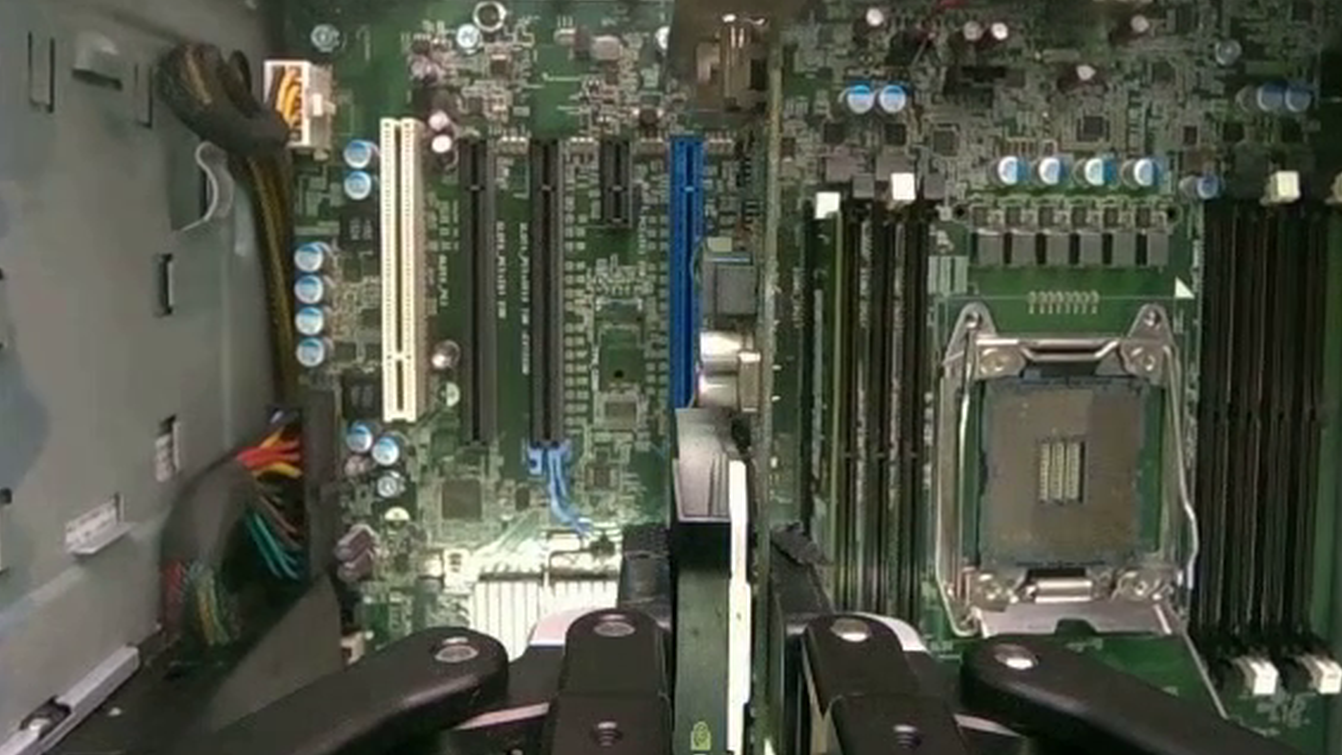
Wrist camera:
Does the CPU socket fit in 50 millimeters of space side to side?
no
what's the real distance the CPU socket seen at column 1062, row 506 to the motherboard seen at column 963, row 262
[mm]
82
